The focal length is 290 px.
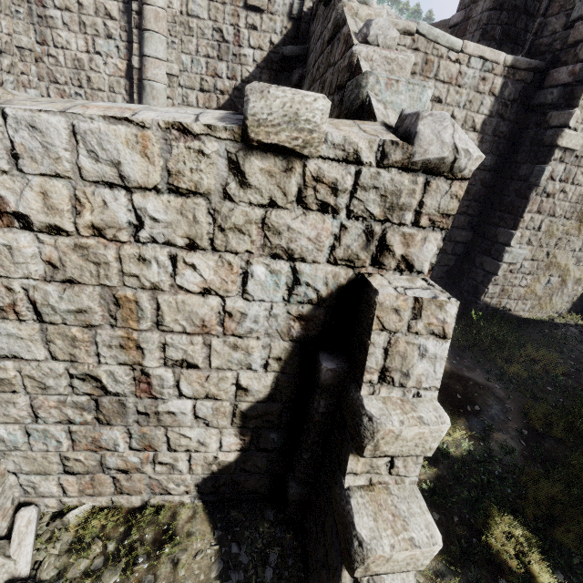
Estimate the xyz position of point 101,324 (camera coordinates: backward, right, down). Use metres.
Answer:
(-2.96, -1.93, 0.34)

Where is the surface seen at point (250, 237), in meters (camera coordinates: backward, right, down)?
(-2.72, -0.39, -0.51)

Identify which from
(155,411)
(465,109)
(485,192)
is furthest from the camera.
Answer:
(485,192)

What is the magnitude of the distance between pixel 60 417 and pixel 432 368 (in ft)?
13.7

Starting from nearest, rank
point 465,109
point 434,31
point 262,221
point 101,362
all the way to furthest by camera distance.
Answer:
point 262,221
point 101,362
point 434,31
point 465,109

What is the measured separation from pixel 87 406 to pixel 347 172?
3832mm

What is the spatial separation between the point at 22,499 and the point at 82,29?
1222 cm

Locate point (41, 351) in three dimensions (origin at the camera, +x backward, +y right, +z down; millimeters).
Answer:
(-3031, -2600, 620)

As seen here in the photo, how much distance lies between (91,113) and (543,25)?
10881 mm

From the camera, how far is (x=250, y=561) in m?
3.94

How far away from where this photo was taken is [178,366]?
10.8ft

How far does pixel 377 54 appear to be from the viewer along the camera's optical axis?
12.6 feet

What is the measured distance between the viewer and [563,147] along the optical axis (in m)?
6.91

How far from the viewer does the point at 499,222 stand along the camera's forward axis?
26.9 feet

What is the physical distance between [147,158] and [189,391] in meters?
2.51

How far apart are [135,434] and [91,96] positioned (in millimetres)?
11178

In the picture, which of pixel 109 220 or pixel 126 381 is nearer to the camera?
pixel 109 220

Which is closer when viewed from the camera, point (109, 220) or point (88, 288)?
point (109, 220)

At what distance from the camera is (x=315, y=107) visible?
7.34 ft

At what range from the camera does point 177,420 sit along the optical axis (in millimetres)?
3639

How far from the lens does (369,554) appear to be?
8.01ft

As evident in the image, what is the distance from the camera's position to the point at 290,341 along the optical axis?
10.8 feet

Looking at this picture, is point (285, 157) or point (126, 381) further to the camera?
point (126, 381)
